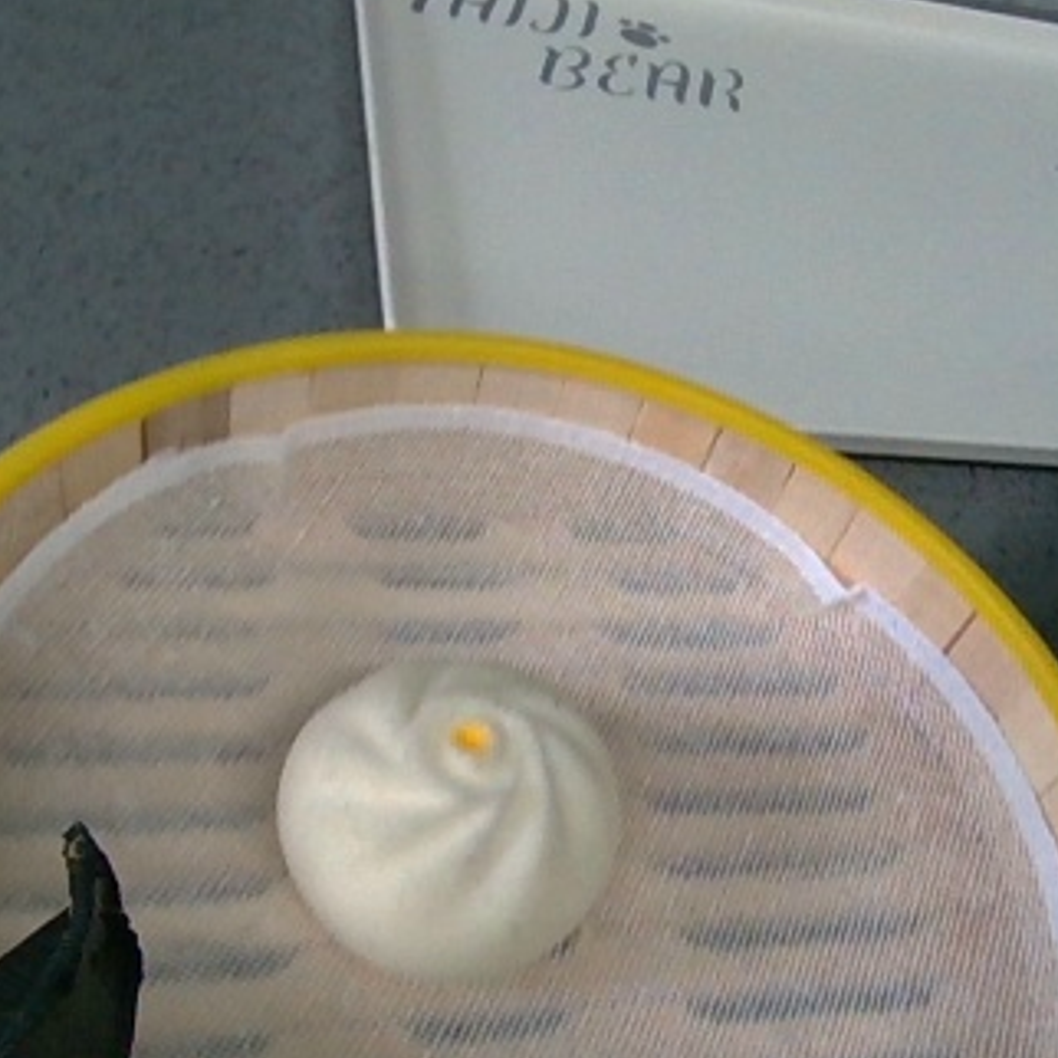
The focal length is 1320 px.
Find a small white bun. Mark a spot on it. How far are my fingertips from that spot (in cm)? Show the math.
Where the fingertips would meet: pixel (669, 940), depth ≈ 10.2 cm
Small white bun: pixel (448, 800), depth ≈ 20.2 cm
Ahead = object depth - fingertip depth = 20.2 - 10.2 = 10.0 cm
Right of the fingertips ≈ -2.5 cm
Down from the fingertips ≈ 0.0 cm
Distance = √(ahead² + right² + down²) = √(10.0² + (-2.5)² + 0.0²) = 10.3 cm
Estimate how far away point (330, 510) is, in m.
0.265
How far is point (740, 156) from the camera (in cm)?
47.4
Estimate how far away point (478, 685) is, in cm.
21.9
